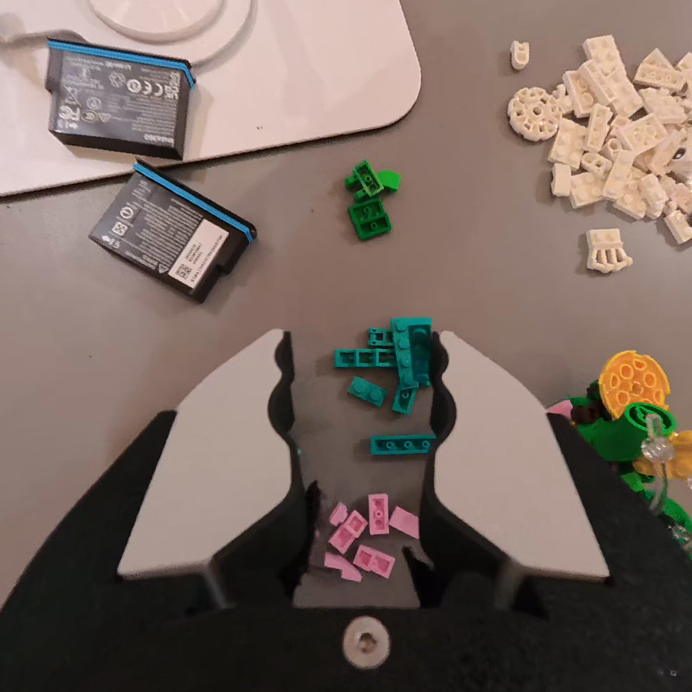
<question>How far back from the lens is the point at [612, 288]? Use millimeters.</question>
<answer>199 mm</answer>
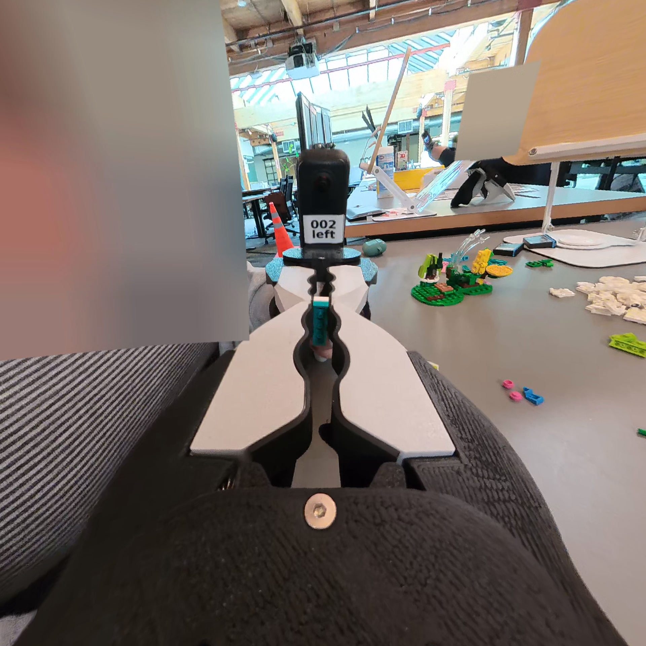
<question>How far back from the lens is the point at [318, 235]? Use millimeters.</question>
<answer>268 mm</answer>
